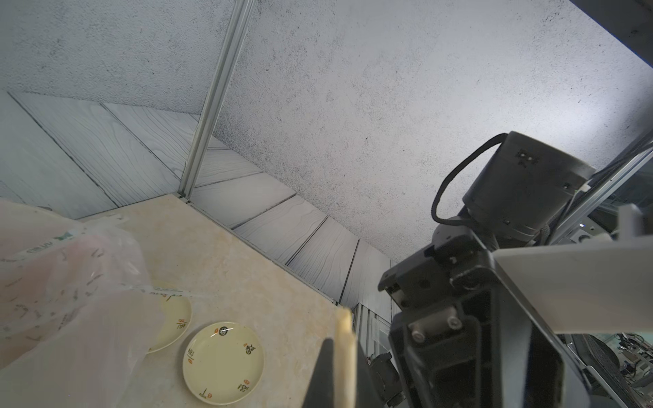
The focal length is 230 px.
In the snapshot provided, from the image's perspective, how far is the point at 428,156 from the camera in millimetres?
637

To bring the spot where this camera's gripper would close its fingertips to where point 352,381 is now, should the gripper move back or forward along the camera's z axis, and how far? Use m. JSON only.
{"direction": "back", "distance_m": 0.026}

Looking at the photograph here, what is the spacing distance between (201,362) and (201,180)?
1.816ft

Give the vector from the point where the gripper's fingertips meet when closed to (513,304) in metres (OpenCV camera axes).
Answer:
(0.077, -0.015, 0.003)

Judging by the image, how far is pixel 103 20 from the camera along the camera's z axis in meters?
0.37

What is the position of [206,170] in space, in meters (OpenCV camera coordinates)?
(-0.432, -0.144, 0.766)

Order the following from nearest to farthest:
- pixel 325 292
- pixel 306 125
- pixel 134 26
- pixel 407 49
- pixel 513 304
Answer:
pixel 513 304 < pixel 134 26 < pixel 407 49 < pixel 306 125 < pixel 325 292

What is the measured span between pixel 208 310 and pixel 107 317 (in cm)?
32.7

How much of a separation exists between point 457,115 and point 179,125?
744 millimetres

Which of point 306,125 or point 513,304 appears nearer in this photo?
point 513,304

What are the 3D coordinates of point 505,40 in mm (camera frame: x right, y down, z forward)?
(396, -384, 529)

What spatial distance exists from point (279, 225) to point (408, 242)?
43.4cm

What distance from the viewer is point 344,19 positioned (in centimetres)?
57.0

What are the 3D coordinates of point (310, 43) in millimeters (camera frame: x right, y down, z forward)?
(-62, -426, 599)

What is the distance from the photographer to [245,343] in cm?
49.2

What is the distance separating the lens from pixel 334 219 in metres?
0.75

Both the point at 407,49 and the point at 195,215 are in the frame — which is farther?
the point at 195,215

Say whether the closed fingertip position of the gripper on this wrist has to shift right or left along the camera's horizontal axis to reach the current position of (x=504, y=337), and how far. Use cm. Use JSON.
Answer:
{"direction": "right", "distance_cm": 6.7}

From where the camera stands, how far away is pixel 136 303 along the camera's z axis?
0.791 feet

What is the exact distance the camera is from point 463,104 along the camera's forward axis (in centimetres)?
58.3

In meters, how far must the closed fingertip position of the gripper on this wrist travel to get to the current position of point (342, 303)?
0.79

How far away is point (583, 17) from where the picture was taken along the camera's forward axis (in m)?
0.49

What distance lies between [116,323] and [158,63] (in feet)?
1.67

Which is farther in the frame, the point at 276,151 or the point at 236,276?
the point at 276,151

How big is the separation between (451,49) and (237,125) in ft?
2.02

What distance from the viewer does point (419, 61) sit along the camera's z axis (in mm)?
571

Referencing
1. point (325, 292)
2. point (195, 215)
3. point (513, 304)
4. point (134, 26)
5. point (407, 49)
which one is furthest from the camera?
point (325, 292)
